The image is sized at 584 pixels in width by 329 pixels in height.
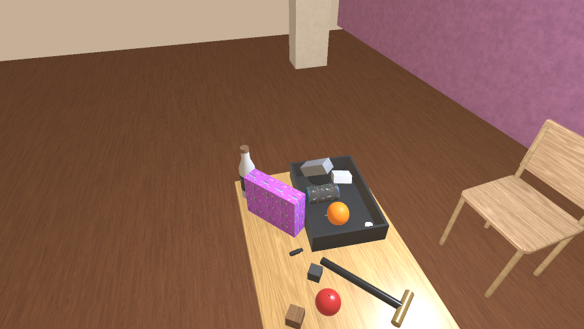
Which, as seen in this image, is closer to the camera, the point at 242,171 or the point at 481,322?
the point at 242,171

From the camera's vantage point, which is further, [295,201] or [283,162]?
[283,162]

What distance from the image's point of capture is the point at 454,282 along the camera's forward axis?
188.2cm

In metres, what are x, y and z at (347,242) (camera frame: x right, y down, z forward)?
(0.186, 0.260, 1.070)

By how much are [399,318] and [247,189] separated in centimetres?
61.3

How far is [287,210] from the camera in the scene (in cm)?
104.1

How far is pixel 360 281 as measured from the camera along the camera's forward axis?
957mm

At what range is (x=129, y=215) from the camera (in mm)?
2284

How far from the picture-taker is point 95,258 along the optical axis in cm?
201.1

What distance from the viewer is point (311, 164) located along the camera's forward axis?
4.039 feet

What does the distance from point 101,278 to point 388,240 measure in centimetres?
172.5

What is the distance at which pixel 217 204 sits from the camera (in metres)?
2.358

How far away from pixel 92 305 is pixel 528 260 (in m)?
2.600

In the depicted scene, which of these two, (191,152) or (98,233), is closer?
(98,233)

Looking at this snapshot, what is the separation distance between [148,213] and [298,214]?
163.6 cm

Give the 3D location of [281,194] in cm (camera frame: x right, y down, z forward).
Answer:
(-3.3, 9.6, 103.5)

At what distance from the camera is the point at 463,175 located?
8.515 ft

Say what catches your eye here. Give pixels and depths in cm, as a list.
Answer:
- block (317, 167): 119.9 cm
- cube (294, 316): 86.0 cm
- box (341, 177): 123.4 cm
